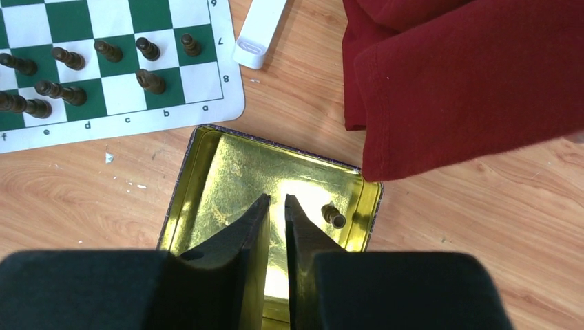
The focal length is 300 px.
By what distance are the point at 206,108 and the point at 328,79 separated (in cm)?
12.5

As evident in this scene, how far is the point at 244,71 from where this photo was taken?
29.3 centimetres

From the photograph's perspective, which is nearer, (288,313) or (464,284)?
(464,284)

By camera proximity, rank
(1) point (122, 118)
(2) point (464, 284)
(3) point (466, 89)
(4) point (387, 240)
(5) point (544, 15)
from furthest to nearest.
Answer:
(4) point (387, 240) → (1) point (122, 118) → (3) point (466, 89) → (5) point (544, 15) → (2) point (464, 284)

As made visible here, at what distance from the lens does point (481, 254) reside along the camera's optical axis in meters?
0.323

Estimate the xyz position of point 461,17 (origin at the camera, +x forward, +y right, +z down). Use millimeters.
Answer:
(111, 65, -55)

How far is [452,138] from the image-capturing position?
0.119m

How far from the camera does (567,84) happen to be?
0.271 ft

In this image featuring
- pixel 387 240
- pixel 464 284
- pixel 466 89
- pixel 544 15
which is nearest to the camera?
pixel 464 284

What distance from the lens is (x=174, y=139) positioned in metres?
0.289

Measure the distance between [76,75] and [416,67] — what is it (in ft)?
0.980

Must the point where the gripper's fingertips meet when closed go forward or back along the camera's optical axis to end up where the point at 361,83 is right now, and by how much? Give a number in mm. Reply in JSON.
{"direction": "forward", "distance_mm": 32}

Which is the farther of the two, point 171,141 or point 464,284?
point 171,141

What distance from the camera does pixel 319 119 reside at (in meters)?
0.302

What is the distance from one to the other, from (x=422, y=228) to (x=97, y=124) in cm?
34.5

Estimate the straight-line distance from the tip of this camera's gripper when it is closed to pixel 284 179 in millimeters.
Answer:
150

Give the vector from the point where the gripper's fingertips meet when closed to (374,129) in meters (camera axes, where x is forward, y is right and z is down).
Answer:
(0.017, 0.054, -0.038)

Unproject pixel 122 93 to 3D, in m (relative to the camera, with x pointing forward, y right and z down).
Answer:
(0.282, -0.160, -0.066)

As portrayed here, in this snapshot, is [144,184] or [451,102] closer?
[451,102]

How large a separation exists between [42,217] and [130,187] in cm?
8.6

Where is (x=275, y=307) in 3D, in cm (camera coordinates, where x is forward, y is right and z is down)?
(30.2, -1.4, 14.8)

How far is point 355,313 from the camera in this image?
1.17 inches

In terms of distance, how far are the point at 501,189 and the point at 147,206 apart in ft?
1.230

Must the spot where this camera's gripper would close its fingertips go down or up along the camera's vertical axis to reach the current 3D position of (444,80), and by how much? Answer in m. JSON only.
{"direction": "up", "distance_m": 0.053}

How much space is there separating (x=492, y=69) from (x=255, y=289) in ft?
0.356

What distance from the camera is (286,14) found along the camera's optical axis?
29.6 cm

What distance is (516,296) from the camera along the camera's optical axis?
329 millimetres
